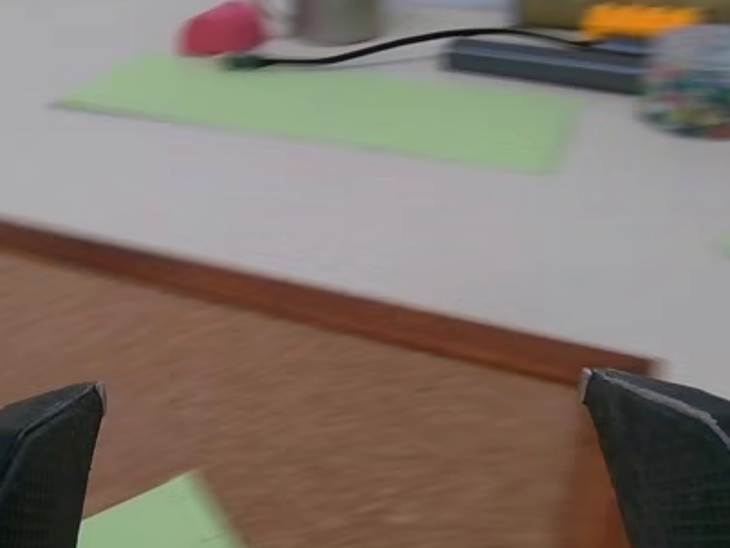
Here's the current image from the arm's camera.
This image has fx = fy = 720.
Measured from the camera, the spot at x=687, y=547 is 0.079 m away.
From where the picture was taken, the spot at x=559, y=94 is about 0.433 m away.
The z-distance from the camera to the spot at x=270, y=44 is 0.507 m.
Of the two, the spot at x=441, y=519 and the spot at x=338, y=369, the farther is the spot at x=338, y=369.
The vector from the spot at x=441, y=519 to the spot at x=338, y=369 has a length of 0.058 m.
